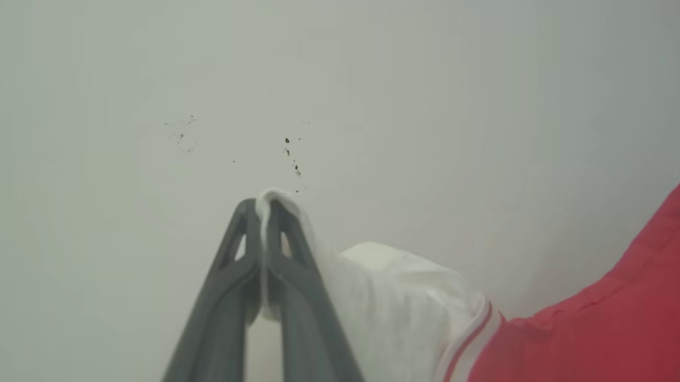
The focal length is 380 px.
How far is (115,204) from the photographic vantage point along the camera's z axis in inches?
13.66

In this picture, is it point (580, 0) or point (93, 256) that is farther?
point (580, 0)

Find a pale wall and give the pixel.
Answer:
[20, 72]

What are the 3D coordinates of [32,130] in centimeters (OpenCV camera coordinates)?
(-30.0, -6.0, 32.3)

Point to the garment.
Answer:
(619, 363)

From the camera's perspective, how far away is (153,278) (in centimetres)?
36.9

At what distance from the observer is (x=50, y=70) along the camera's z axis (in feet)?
1.077

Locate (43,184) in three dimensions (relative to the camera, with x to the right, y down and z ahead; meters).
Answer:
(-0.288, -0.006, 0.324)

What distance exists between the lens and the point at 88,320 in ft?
1.159

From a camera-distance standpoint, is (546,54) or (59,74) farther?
(546,54)

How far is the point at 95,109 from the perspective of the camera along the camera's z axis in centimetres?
34.2

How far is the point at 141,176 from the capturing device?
35.6 centimetres

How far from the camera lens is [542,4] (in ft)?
1.518

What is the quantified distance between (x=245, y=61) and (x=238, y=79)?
0.022m

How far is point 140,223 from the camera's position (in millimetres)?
357

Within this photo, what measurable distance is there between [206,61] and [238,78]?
3.7cm

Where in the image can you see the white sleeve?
[397,303]

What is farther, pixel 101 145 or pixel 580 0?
pixel 580 0

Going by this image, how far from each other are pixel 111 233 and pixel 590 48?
0.577m

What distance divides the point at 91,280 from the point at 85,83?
0.655ft
